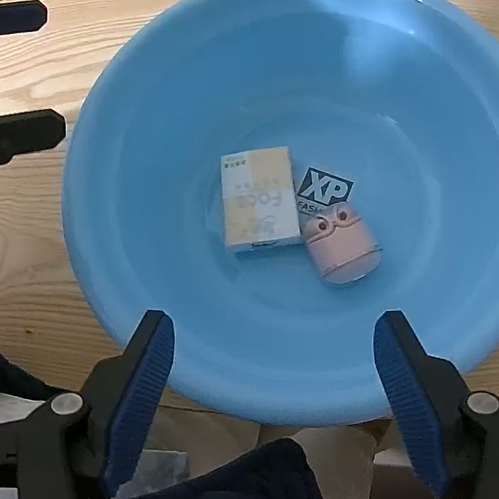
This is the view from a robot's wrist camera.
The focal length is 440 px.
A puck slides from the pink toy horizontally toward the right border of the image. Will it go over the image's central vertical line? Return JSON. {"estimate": "no"}
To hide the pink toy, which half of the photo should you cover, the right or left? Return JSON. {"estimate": "right"}
